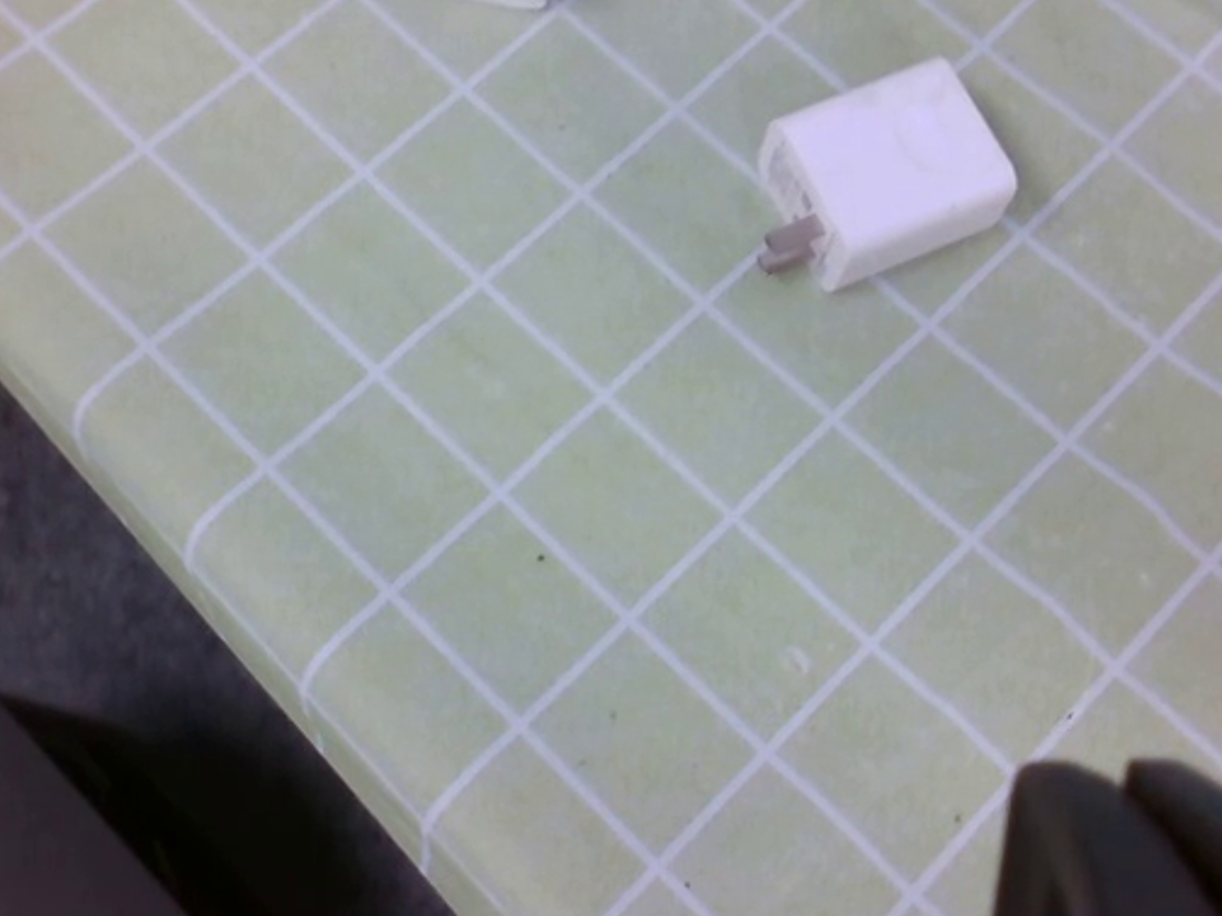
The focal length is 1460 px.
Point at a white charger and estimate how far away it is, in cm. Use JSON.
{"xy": [890, 171], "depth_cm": 38.5}
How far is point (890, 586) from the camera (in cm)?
37.9
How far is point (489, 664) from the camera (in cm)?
37.1
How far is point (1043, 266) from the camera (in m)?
0.411
